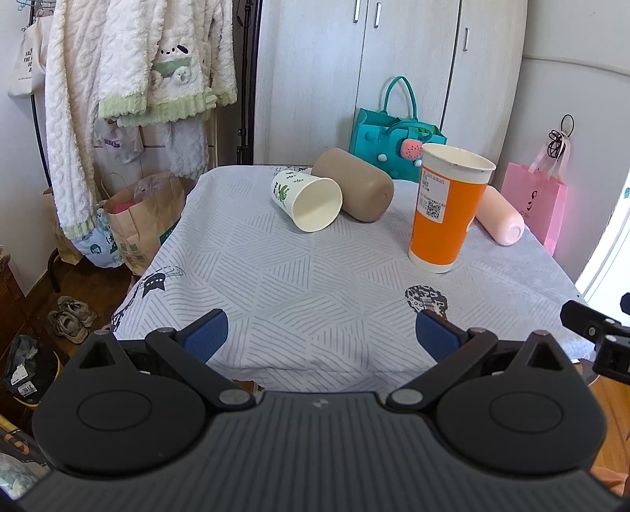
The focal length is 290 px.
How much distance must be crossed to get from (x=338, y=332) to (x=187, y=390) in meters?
0.18

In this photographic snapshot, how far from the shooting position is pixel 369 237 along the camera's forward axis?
36.2 cm

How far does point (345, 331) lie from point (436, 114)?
990mm

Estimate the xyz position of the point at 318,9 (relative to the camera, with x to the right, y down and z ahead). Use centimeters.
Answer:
(0.0, -74.2, 71.3)

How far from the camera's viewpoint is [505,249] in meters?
0.38

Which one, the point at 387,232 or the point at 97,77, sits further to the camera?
the point at 97,77

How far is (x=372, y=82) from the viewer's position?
872 mm

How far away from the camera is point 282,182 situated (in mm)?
359

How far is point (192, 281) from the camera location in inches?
10.09

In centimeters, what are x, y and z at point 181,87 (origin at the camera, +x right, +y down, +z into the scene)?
(-32.4, -36.8, 56.8)

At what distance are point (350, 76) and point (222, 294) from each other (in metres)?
0.87

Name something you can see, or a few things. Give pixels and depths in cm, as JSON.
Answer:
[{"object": "tan cup", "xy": [354, 189], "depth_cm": 35.8}, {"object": "white paper cup", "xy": [309, 201], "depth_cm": 34.7}, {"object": "table", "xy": [315, 292], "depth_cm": 27.1}, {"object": "pink cup", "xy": [502, 221], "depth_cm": 36.9}, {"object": "orange paper cup", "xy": [447, 209], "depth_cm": 26.7}]

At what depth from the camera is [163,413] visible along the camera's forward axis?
0.05 meters

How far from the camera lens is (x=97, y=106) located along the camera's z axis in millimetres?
565

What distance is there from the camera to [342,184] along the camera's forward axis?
1.209 ft

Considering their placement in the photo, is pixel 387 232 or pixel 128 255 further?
pixel 128 255

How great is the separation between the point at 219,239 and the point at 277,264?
0.08m

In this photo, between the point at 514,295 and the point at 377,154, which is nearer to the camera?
the point at 514,295
